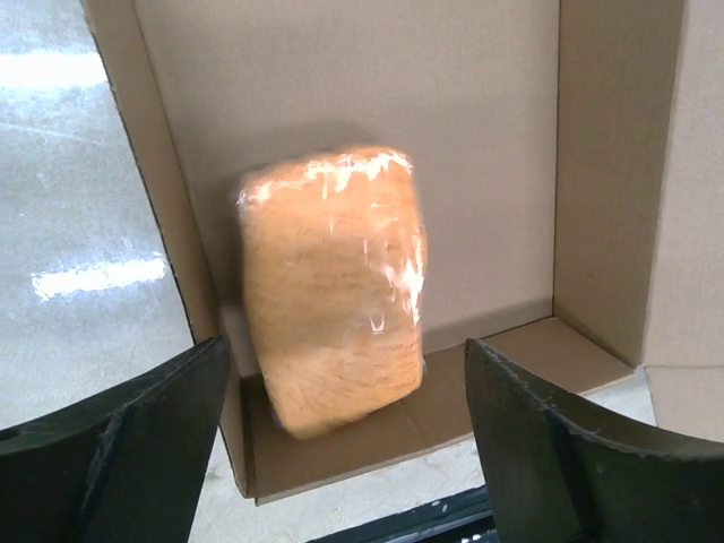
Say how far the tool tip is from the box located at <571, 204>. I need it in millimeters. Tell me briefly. Looks like 150 millimeters.
